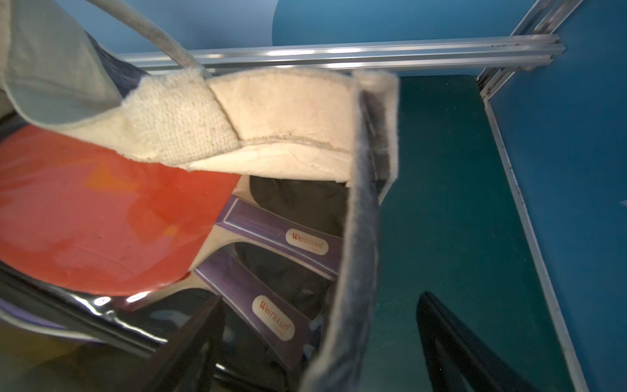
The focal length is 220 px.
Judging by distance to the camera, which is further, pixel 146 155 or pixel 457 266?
pixel 457 266

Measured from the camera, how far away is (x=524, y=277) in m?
0.31

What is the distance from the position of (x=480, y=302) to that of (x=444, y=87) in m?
0.35

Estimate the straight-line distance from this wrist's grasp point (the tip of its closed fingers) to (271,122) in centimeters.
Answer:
8.0

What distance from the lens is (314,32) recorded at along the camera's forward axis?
36.4 cm

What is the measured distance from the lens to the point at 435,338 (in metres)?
0.07

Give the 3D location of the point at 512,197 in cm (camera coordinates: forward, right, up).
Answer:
(34.7, 31.6, -1.5)

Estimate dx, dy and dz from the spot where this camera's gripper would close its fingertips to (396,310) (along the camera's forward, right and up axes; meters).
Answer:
(0.205, 0.114, -0.106)

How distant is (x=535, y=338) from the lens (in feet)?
0.94

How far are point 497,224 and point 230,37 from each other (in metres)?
0.52

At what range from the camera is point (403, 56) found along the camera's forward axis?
0.35 metres

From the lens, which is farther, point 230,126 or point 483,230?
point 483,230

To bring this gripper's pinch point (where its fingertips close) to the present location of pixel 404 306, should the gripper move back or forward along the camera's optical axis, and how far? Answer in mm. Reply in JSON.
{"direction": "forward", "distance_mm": 206}

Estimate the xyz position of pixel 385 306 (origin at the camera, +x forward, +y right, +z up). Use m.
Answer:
(0.302, 0.101, -0.153)

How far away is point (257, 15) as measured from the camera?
1.135 ft

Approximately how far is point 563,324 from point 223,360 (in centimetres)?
42.9

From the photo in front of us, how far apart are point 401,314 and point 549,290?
213 millimetres

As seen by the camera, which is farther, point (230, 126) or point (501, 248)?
point (501, 248)

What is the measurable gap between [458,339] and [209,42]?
0.49 metres

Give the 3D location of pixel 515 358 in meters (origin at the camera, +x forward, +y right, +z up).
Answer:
(0.281, 0.259, -0.205)

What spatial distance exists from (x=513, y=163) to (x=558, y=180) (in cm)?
6.9

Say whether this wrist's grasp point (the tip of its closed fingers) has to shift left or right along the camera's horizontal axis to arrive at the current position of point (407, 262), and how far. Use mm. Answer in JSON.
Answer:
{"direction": "right", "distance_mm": 136}

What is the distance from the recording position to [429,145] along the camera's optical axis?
0.38 meters

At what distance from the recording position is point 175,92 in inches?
3.74

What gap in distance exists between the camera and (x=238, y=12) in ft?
1.13
